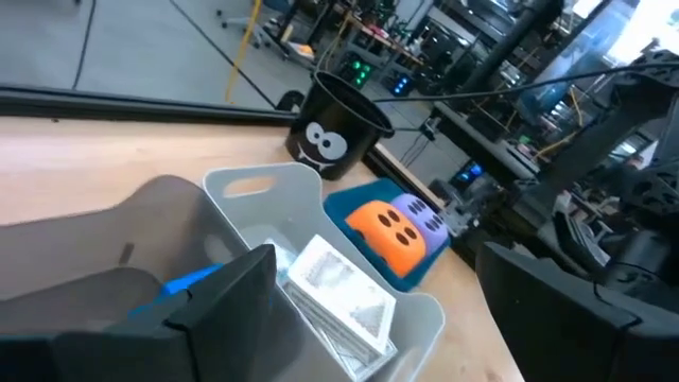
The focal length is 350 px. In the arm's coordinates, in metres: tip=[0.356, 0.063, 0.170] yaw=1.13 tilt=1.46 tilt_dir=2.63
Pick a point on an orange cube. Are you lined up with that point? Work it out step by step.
Orange cube: pixel (387, 228)
Where the gripper would land if lowered straight down: below the image
Gap right in the image ≈ 0.098 m
Gap up in the image ≈ 0.199 m
Image right, in the arm's axes = (cos(yaw), sin(yaw)) = (cos(1.13), sin(1.13)) = (0.427, 0.904)
Image up, in the arm's axes = (-sin(yaw), cos(yaw)) = (-0.904, 0.427)
Move = gap right × image right + gap up × image up = 0.098 × (0.427, 0.904) + 0.199 × (-0.904, 0.427) = (-0.138, 0.174) m
Goal = tip + move = (0.356, 0.063) + (-0.138, 0.174) = (0.218, 0.237) m
Distance to move = √((-0.138)² + 0.174²) = 0.222 m
Lined up (within 0.02 m)? 0.222 ≥ 0.02, so no
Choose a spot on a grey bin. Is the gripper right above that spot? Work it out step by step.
Grey bin: pixel (159, 212)
Where the gripper would land if lowered straight down: below the image
Gap right in the image ≈ -0.078 m
Gap up in the image ≈ 0.105 m
Image right, in the arm's axes = (cos(yaw), sin(yaw)) = (cos(1.13), sin(1.13)) = (0.427, 0.904)
Image up, in the arm's axes = (-sin(yaw), cos(yaw)) = (-0.904, 0.427)
Move = gap right × image right + gap up × image up = -0.078 × (0.427, 0.904) + 0.105 × (-0.904, 0.427) = (-0.128, -0.026) m
Goal = tip + move = (0.356, 0.063) + (-0.128, -0.026) = (0.228, 0.037) m
Distance to move = √((-0.128)² + (-0.026)²) = 0.131 m
Lined up (within 0.02 m)? 0.131 ≥ 0.02, so no
